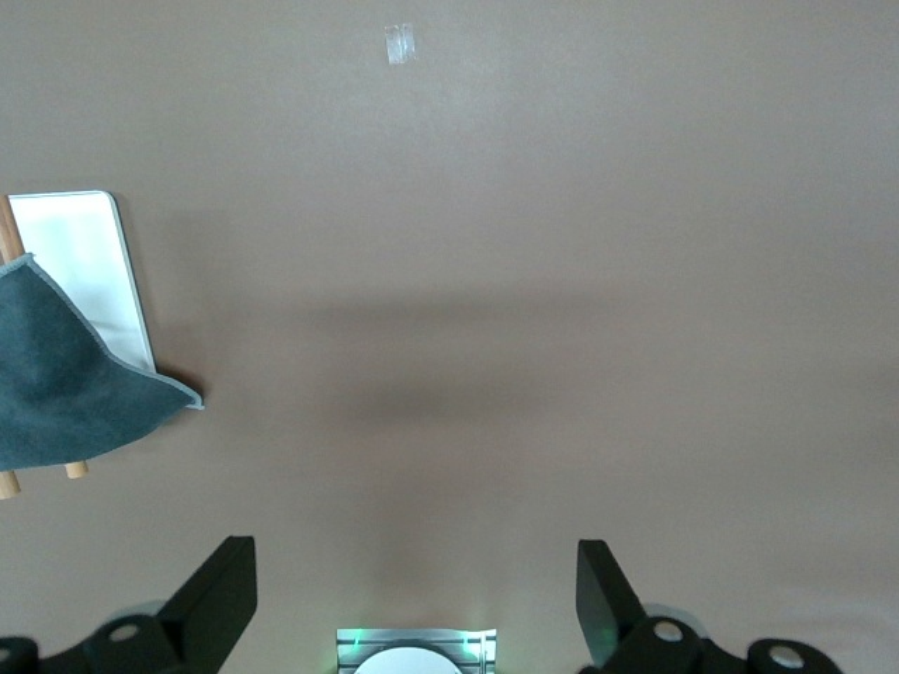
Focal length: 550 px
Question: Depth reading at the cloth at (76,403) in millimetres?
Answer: 454 mm.

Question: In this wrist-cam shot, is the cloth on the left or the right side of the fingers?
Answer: Left.

